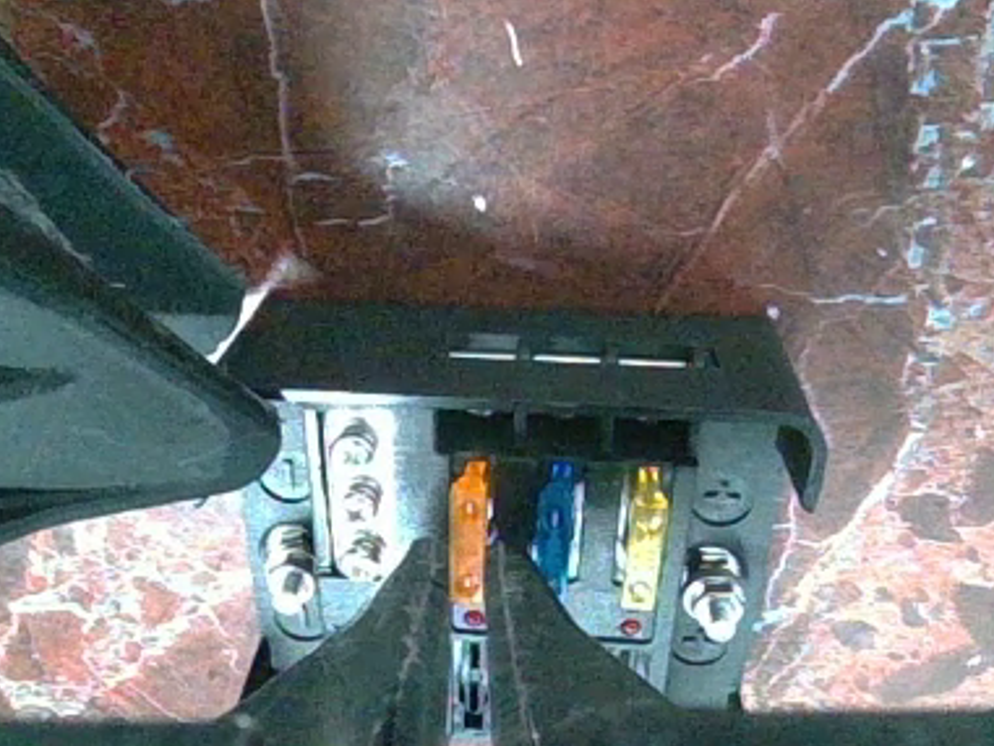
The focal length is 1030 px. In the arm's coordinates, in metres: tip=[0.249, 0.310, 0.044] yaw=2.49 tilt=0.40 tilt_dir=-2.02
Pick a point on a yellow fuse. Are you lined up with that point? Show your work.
Yellow fuse: pixel (645, 517)
Where the gripper would land: (437, 557)
Gap right in the picture ~ 0.029 m
Gap up in the picture ~ 0.007 m
Picture right, in the arm's axes = (cos(yaw), sin(yaw)) = (cos(2.49), sin(2.49)) = (-0.795, 0.606)
Picture up, in the arm's axes = (-sin(yaw), cos(yaw)) = (-0.606, -0.795)
Move = gap right * picture right + gap up * picture up = 0.029 * (-0.795, 0.606) + 0.007 * (-0.606, -0.795) = (-0.027, 0.012) m
New position = tip + move = (0.249, 0.310) + (-0.027, 0.012) = (0.222, 0.322) m
Distance to move = sqrt((-0.027)**2 + 0.012**2) = 0.030 m
Lined up (within 0.02 m)? 0.030 >= 0.02, so no
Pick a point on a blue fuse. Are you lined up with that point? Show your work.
Blue fuse: pixel (559, 536)
Where the gripper would land: (437, 557)
Gap right in the picture ~ 0.018 m
Gap up in the picture ~ 0.003 m
Picture right, in the arm's axes = (cos(yaw), sin(yaw)) = (cos(2.49), sin(2.49)) = (-0.795, 0.606)
Picture up, in the arm's axes = (-sin(yaw), cos(yaw)) = (-0.606, -0.795)
Move = gap right * picture right + gap up * picture up = 0.018 * (-0.795, 0.606) + 0.003 * (-0.606, -0.795) = (-0.016, 0.009) m
New position = tip + move = (0.249, 0.310) + (-0.016, 0.009) = (0.233, 0.319) m
Distance to move = sqrt((-0.016)**2 + 0.009**2) = 0.018 m
Lined up (within 0.02 m)? 0.018 < 0.02, so yes
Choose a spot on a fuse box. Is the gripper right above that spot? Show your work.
Fuse box: pixel (622, 449)
Where the gripper would land: (437, 557)
Gap right in the picture ~ 0.025 m
Gap up in the picture ~ 0.017 m
Picture right, in the arm's axes = (cos(yaw), sin(yaw)) = (cos(2.49), sin(2.49)) = (-0.795, 0.606)
Picture up, in the arm's axes = (-sin(yaw), cos(yaw)) = (-0.606, -0.795)
Move = gap right * picture right + gap up * picture up = 0.025 * (-0.795, 0.606) + 0.017 * (-0.606, -0.795) = (-0.030, 0.002) m
New position = tip + move = (0.249, 0.310) + (-0.030, 0.002) = (0.219, 0.312) m
Distance to move = sqrt((-0.030)**2 + 0.002**2) = 0.030 m
Lined up (within 0.02 m)? 0.030 >= 0.02, so no
